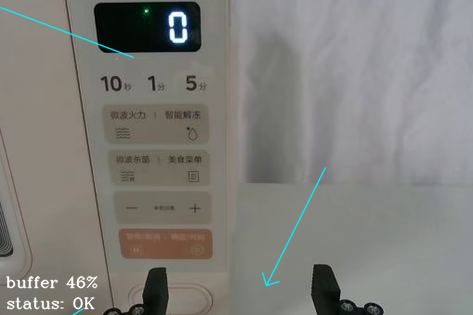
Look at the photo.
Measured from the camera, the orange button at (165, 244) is 232mm away.
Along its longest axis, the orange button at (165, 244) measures 58mm.
